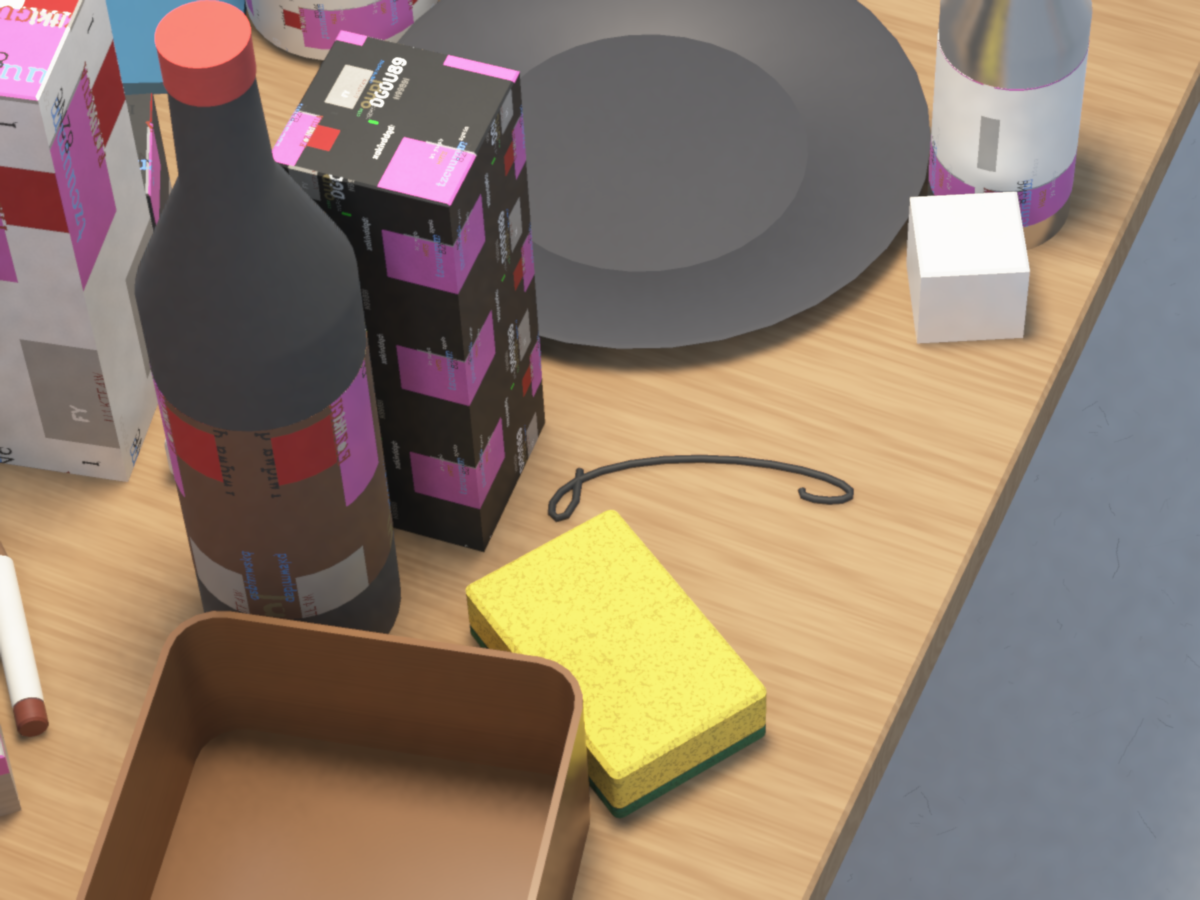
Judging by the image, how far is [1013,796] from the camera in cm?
192.9

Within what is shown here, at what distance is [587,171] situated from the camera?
139.4 cm

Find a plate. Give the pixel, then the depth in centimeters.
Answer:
[698, 155], 139.7 centimeters

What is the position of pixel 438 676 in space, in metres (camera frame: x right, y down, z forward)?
(-0.058, 0.081, 1.170)

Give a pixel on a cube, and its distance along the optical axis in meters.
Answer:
(967, 267), 1.301 meters

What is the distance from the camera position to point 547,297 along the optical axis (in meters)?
1.34

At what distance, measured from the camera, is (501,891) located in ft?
3.86

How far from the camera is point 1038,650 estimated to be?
6.538 ft

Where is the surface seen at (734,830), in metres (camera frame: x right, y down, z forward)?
(0.049, 0.138, 1.192)

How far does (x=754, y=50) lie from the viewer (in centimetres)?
143.3

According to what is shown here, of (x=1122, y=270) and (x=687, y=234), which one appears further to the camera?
(x=1122, y=270)

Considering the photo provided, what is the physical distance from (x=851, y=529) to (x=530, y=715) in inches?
6.68

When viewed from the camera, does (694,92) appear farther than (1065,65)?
Yes

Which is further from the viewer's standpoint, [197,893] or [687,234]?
[687,234]

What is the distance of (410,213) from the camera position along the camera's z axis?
1130 millimetres

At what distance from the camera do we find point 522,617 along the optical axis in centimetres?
121.8

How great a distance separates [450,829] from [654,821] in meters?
0.07

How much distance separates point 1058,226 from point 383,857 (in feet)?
1.32

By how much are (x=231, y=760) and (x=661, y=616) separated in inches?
6.60
